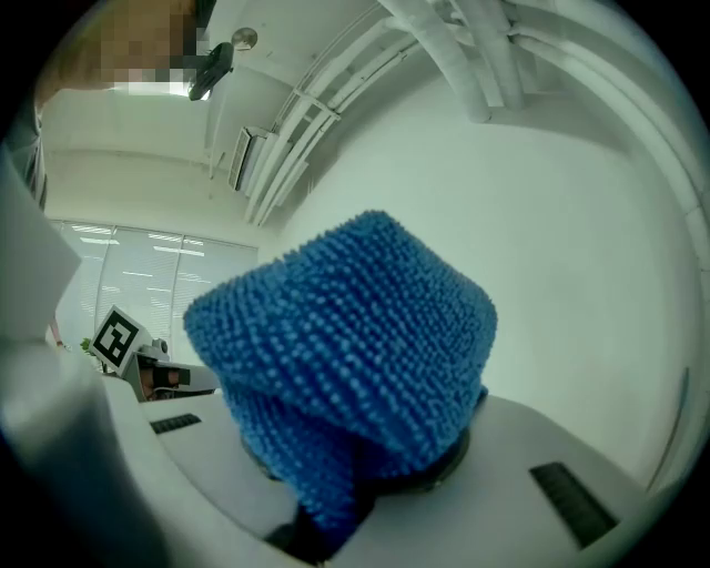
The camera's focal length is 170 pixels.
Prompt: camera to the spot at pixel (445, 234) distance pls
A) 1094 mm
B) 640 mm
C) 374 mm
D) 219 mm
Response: B

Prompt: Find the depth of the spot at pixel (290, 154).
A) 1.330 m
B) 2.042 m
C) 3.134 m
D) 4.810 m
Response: A

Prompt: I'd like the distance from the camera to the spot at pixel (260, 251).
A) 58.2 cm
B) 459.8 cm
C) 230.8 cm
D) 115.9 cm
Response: C

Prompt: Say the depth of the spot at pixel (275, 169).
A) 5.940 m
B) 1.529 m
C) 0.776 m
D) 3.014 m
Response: B

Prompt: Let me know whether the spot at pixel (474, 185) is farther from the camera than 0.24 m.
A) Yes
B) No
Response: A

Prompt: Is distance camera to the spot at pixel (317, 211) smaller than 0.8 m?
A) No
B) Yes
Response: A

